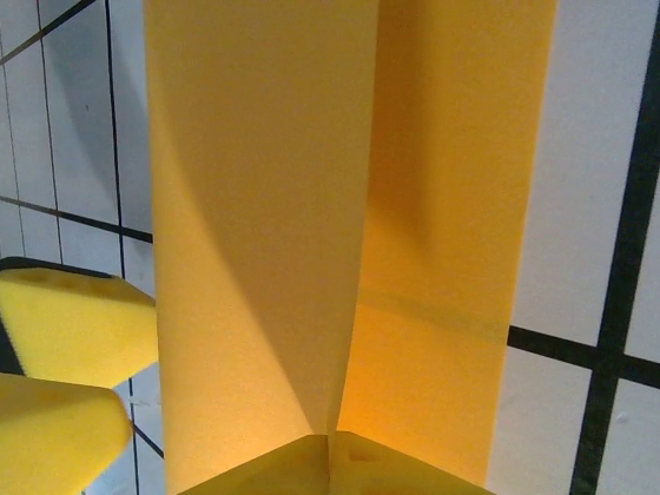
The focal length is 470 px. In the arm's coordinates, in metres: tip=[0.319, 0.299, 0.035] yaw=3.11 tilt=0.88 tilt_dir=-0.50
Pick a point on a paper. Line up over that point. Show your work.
Paper: at (258, 236)
Spot straight below the gripper: (396, 427)
Error right in the picture: about -0.019 m
Error up in the picture: about 0.045 m
Picture right, in the arm's axes = (cos(yaw), sin(yaw)) = (cos(3.11), sin(3.11)) = (-1.000, 0.032)
Picture up, in the arm's axes = (-sin(yaw), cos(yaw)) = (-0.032, -1.000)
Move = error right * picture right + error up * picture up = -0.019 * (-1.000, 0.032) + 0.045 * (-0.032, -1.000) = (0.018, -0.046) m
New position = tip + move = (0.319, 0.299) + (0.018, -0.046) = (0.337, 0.253) m
Length of the move = sqrt(0.018^2 + (-0.046)^2) = 0.049 m
Lined up before the move (within 0.02 m)? 0.049 >= 0.02, so no
